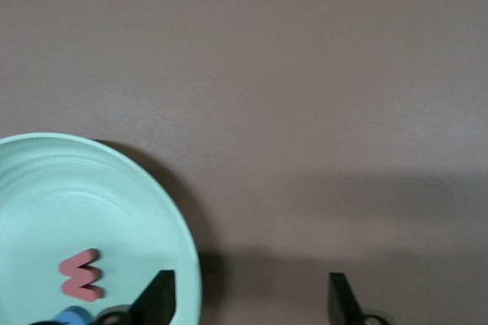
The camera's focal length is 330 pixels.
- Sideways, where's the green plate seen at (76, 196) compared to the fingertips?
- 12.8 centimetres to the left
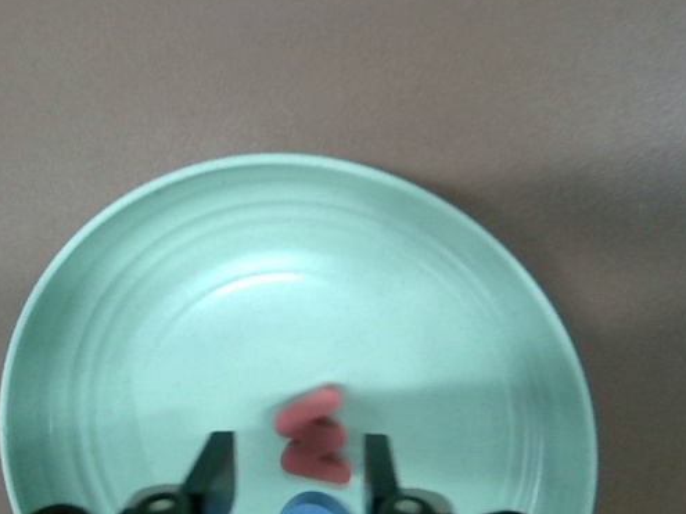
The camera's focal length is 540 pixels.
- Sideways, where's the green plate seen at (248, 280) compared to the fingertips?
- 1.9 centimetres to the left
